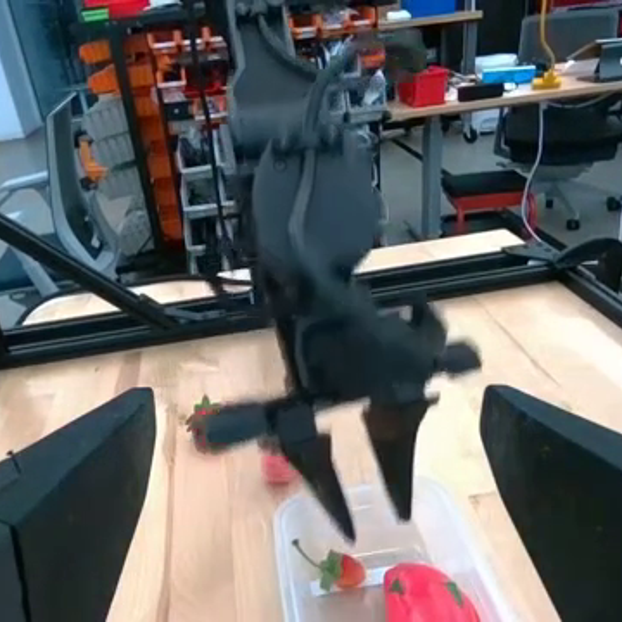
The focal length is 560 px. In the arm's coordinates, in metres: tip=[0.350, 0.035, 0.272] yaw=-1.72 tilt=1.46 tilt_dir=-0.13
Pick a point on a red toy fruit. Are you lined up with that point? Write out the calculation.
Red toy fruit: at (424, 596)
Going straight down, the gripper lands: below the picture
Gap right in the picture ≈ 0.048 m
Gap up in the picture ≈ 0.120 m
Picture right, in the arm's axes = (cos(yaw), sin(yaw)) = (cos(-1.72), sin(-1.72)) = (-0.149, -0.989)
Picture up, in the arm's axes = (-sin(yaw), cos(yaw)) = (0.989, -0.149)
Move = gap right · picture right + gap up · picture up = 0.048 · (-0.149, -0.989) + 0.120 · (0.989, -0.149) = (0.112, -0.065) m
Goal = tip + move = (0.350, 0.035) + (0.112, -0.065) = (0.462, -0.030) m
Length of the move = √(0.112² + (-0.065)²) = 0.129 m
Lined up (within 0.02 m)? 0.129 ≥ 0.02, so no
